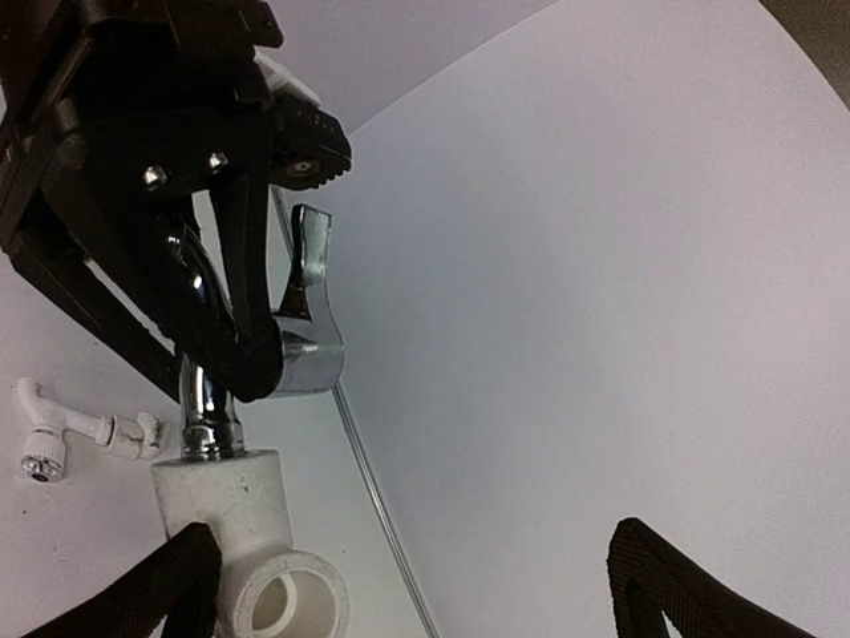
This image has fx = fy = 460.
<question>Would a depth camera at this viewpoint give the bent pipe at (61,415) a lesser depth reading than the short white elbow fitting at (229,512)?</question>
<answer>No</answer>
<question>During a left-to-right gripper sweep in the camera's view, is the short white elbow fitting at (229,512) reached before or after the gripper's present spot?</question>
<answer>Before</answer>
<question>Scanning the photo from the right edge inward, does the short white elbow fitting at (229,512) show up earlier than the bent pipe at (61,415)?</question>
<answer>Yes</answer>
